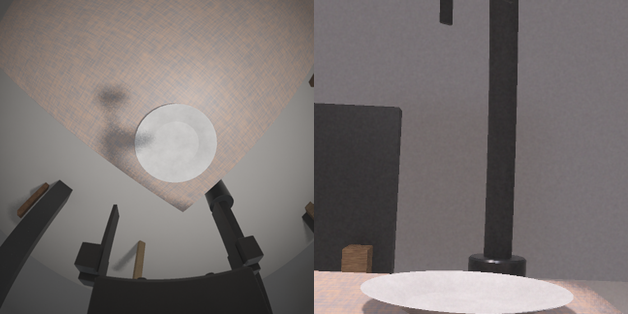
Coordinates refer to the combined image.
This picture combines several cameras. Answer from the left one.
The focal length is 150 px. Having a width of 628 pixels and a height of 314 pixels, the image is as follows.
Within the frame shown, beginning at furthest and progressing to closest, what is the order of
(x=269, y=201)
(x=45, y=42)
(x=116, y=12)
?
(x=269, y=201)
(x=45, y=42)
(x=116, y=12)

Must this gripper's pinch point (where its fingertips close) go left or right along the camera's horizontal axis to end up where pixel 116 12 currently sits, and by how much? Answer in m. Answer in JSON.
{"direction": "left", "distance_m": 0.118}

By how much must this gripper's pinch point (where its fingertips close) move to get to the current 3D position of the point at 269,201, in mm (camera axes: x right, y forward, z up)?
(1290, 1258, -464)

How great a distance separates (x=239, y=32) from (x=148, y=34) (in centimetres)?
25.2

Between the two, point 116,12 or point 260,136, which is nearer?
point 116,12

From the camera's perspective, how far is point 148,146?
421mm

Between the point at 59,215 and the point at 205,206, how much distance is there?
173.3 cm

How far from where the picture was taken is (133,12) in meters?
0.281

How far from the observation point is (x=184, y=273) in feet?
6.642

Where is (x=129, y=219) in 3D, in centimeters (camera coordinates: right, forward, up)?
(-29.1, 150.9, -64.9)

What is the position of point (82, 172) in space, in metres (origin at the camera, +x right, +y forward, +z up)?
(-0.695, 1.313, -0.143)

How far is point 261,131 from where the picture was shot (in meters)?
0.394

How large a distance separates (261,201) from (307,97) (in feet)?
4.010

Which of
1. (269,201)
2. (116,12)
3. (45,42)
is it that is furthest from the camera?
(269,201)

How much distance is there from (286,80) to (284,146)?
3.823 ft

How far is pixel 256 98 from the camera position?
359 mm

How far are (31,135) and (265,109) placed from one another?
1.793m

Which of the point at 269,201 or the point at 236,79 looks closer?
the point at 236,79

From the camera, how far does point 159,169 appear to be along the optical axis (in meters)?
0.442

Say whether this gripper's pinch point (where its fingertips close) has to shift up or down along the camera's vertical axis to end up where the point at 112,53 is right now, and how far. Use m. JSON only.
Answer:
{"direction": "up", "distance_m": 0.319}

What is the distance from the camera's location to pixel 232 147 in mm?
420

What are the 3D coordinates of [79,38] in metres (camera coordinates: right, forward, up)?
(-0.219, 0.308, 0.335)

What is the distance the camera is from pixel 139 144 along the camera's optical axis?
0.410 metres

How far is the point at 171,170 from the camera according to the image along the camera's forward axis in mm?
445

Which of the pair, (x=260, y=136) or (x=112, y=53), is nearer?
(x=112, y=53)

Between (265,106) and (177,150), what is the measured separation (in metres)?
0.306

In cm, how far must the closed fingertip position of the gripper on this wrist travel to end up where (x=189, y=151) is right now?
31.1
